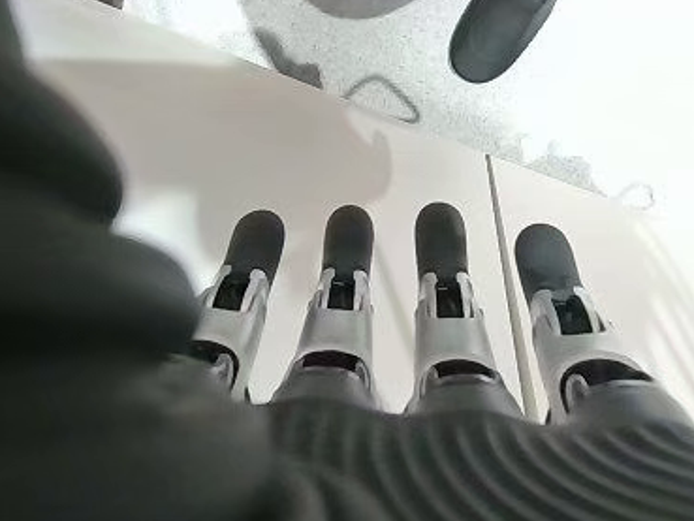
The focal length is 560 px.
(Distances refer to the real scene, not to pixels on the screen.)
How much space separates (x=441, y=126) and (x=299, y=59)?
0.498 ft

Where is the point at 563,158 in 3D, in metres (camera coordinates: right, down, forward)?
(0.205, -0.097, 0.526)

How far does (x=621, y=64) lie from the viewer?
48.8cm

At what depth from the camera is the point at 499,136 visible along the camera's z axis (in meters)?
0.529

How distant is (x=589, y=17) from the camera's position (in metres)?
0.481

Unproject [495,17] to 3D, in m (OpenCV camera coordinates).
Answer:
(0.131, -0.215, 0.485)

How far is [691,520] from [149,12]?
610mm

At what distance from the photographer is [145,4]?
548mm

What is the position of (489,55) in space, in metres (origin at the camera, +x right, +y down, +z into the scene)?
(0.130, -0.187, 0.501)

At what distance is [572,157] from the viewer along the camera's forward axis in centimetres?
52.3

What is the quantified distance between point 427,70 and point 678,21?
0.705ft

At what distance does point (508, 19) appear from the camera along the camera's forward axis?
48.5cm

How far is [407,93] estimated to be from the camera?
525 millimetres

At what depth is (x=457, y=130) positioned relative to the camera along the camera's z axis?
0.533m

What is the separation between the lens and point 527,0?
476 mm
